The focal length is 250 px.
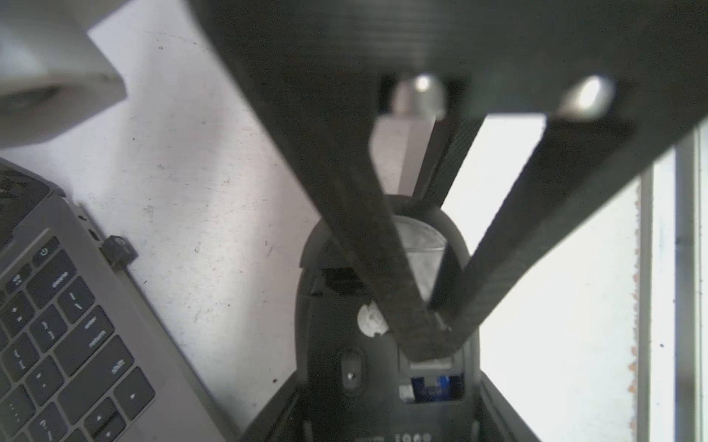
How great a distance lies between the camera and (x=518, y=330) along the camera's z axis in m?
0.112

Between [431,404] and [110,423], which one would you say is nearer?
[431,404]

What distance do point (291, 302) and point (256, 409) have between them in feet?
0.162

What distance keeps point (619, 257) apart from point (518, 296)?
0.156 feet

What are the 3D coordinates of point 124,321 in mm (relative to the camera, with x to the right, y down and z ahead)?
(-122, 43, 124)

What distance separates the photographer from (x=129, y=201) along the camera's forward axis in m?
0.140

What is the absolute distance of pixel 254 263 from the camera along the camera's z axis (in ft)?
0.417

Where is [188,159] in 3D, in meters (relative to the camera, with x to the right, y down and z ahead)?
(-0.100, -0.037, 0.140)

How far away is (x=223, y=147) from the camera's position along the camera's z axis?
138 mm

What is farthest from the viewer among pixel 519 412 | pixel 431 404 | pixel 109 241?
pixel 109 241

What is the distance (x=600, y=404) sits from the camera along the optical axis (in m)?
0.105

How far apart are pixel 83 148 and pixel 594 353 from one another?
0.946ft

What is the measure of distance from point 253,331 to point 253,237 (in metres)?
0.044

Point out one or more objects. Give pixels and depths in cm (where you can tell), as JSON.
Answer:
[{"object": "wireless mouse receiver", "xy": [119, 251], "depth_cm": 12.9}, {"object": "black mouse", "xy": [333, 325]}]

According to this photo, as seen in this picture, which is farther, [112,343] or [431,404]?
[112,343]

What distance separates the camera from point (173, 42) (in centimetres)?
15.2

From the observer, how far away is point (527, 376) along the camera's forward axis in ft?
0.359

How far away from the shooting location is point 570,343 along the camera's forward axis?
4.31 inches
